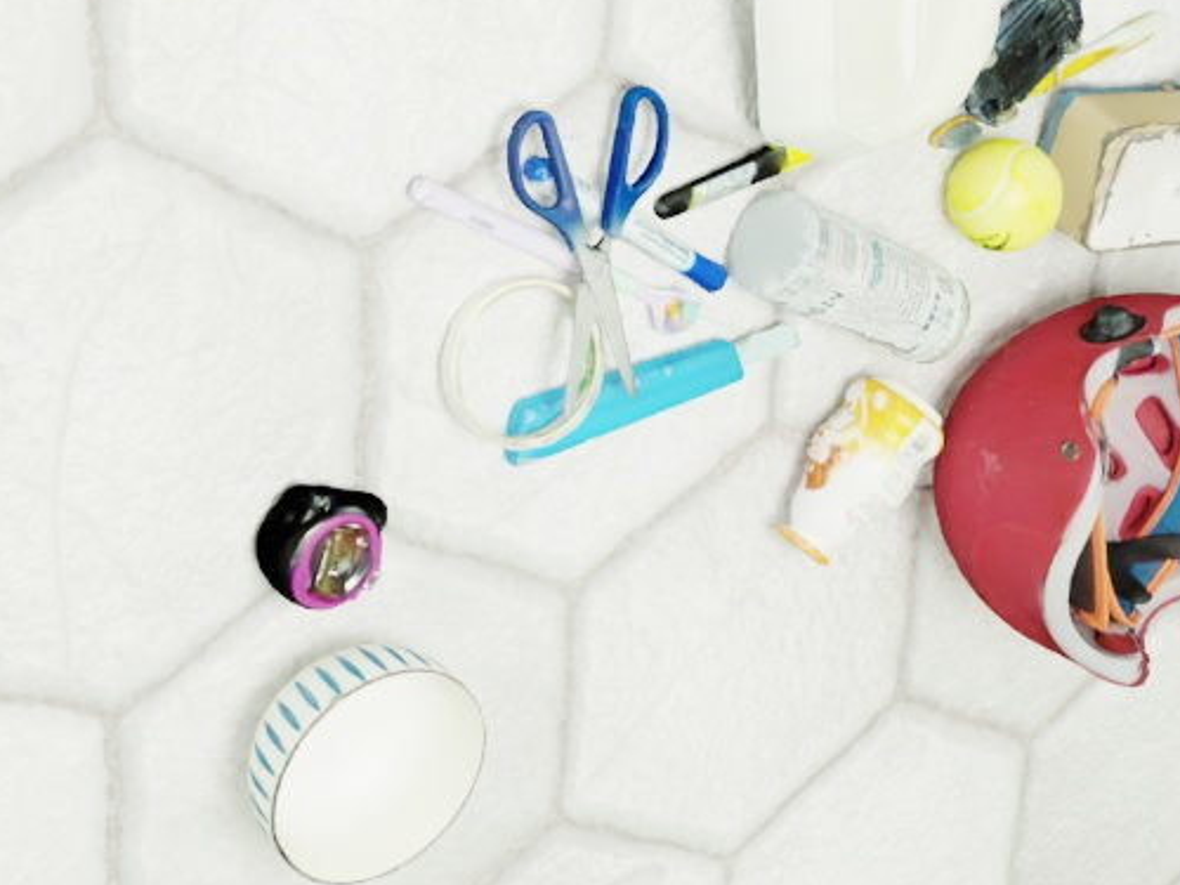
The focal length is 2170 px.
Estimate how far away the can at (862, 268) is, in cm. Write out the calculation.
Endpoints: (735, 225), (963, 337)
Real span ≈ 13.8 cm
Span in pixels = √((963 - 735)² + (337 - 225)²) = 254 px
Distance from the camera = focal length × real span / span in pixels = 2170 × 13.8 / 254 = 117.9 cm
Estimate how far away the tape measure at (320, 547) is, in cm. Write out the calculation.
Endpoints: (253, 547), (382, 547)
Real span ≈ 6.1 cm
Span in pixels = 382 - 253 = 129 px
Distance from the camera = focal length × real span / span in pixels = 2170 × 6.1 / 129 = 102.6 cm
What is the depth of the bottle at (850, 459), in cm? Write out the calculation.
Endpoints: (912, 393), (797, 550)
Real span ≈ 11.0 cm
Span in pixels = √((912 - 797)² + (550 - 393)²) = 195 px
Distance from the camera = focal length × real span / span in pixels = 2170 × 11.0 / 195 = 122.4 cm
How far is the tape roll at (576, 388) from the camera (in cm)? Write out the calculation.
Endpoints: (523, 275), (523, 452)
Real span ≈ 8.8 cm
Span in pixels = 452 - 275 = 177 px
Distance from the camera = focal length × real span / span in pixels = 2170 × 8.8 / 177 = 107.9 cm
